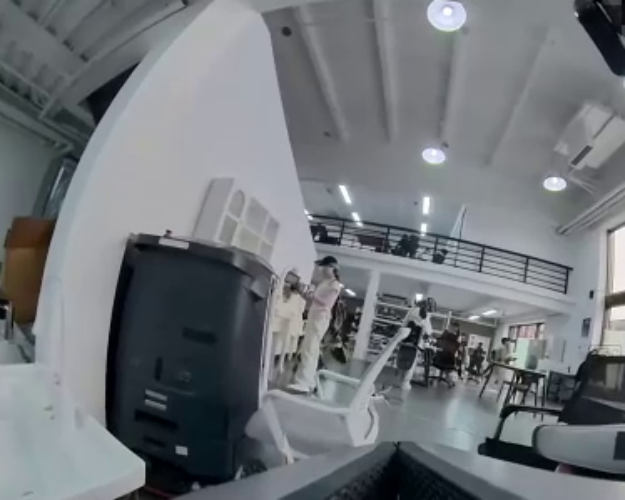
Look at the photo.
Prompt: Can you tell how far the point at column 320, row 134 is from the camera in feet? Round it.
Response: About 23 ft

Prompt: From where this photo was taken, how far away is the point at column 291, row 166 in feet? Round it.
Response: About 12 ft

Prompt: The point at column 590, row 325 is less than 4 ft from camera, true? Yes or no?
Response: No

Prompt: What depth would a depth sensor at the camera report for the point at column 503, row 268 in feet? Round it.
Response: About 16 ft

Prompt: What's the depth to the point at column 423, row 241 in feet? Round it.
Response: About 20 ft

Prompt: How far off is the point at column 405, row 201 from whoever took this picture in feet? Round it.
Response: About 23 ft

Prompt: How far back from the lens is the point at column 558, row 244 in feet? Round it.
Response: About 15 ft

